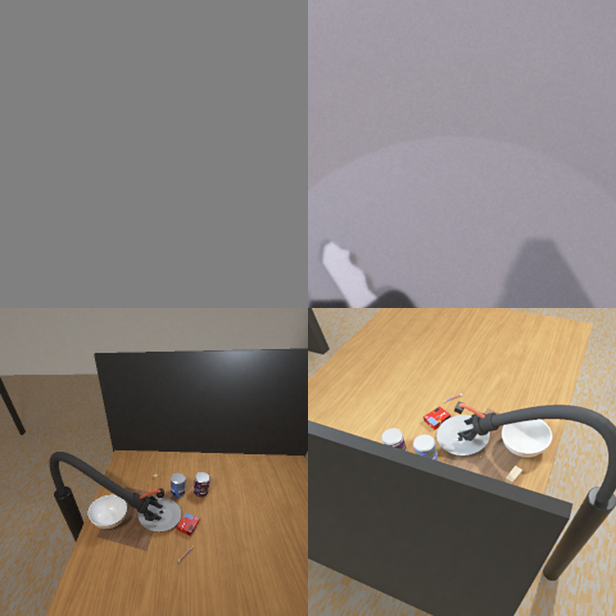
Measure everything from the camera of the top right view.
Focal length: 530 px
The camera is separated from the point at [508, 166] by 14.2 cm.
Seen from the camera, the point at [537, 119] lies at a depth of 14.3 cm.
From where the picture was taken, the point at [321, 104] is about 14.0 cm away.
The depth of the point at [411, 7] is 14.1 cm.
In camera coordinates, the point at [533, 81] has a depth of 14.2 cm.
